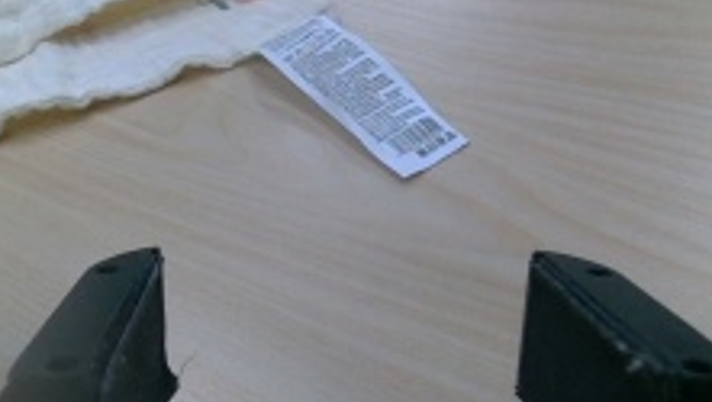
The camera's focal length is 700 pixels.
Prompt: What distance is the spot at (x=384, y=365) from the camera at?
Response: About 165 mm.

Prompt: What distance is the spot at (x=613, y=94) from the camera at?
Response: About 237 mm.

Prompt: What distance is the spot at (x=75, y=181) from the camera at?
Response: About 221 mm.

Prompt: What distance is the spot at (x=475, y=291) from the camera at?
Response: About 180 mm.

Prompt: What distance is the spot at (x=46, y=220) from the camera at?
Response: About 208 mm.

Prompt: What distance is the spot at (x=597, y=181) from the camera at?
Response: About 207 mm.

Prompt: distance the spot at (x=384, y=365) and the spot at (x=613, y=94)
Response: 127 mm

